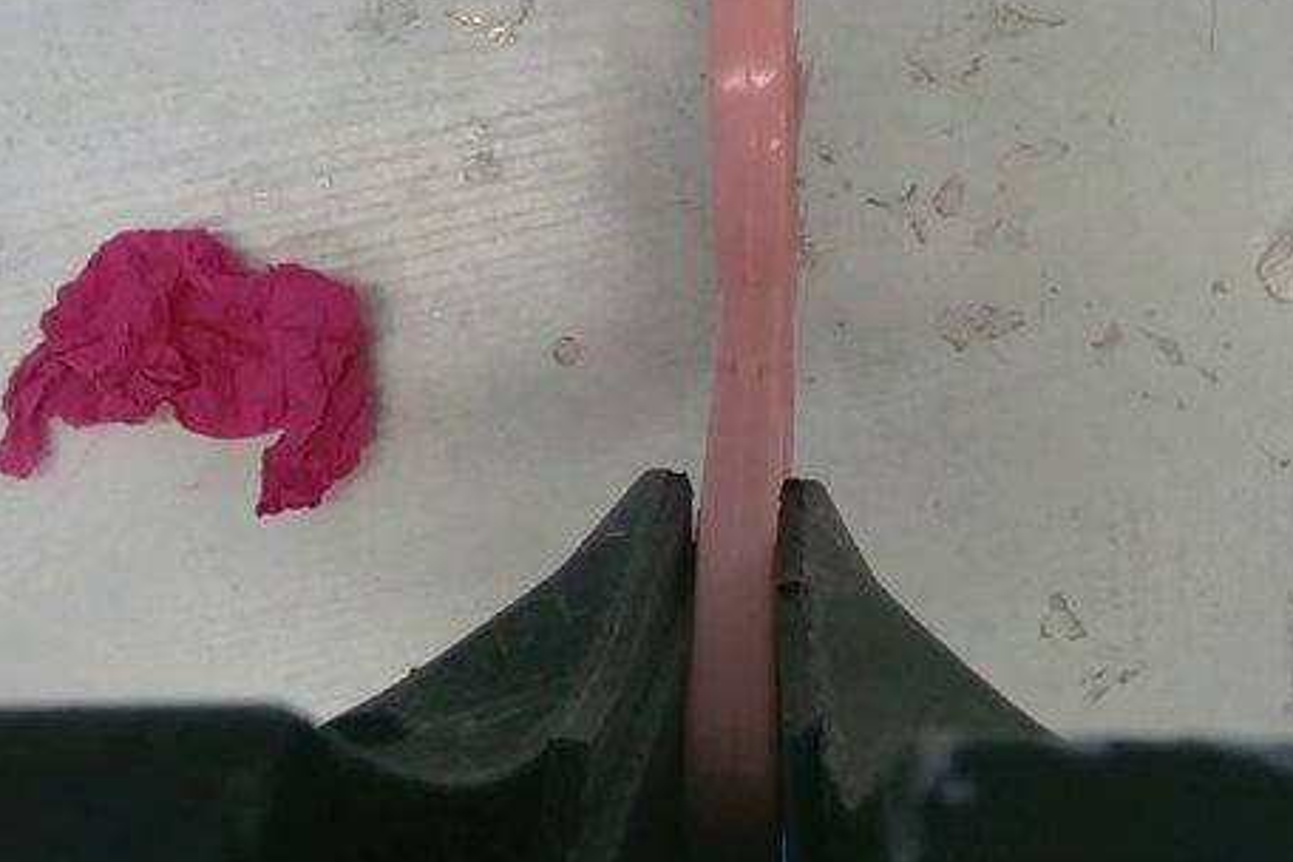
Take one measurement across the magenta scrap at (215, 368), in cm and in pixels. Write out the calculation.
True size ~ 6.9 cm
Edges: (41, 342), (372, 392)
Size in the image = sqrt((372 - 41)**2 + (392 - 342)**2) = 335 px
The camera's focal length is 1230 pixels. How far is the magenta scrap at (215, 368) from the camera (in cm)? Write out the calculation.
Distance = focal length * true size / size in the image = 1230 * 6.9 / 335 = 25.3 cm
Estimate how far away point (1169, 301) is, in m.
0.32
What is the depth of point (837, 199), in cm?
29.8
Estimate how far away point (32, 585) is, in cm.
27.0
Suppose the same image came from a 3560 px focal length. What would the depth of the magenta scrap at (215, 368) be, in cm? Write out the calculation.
Distance = focal length * true size / size in the image = 3560 * 6.9 / 335 = 73.3 cm
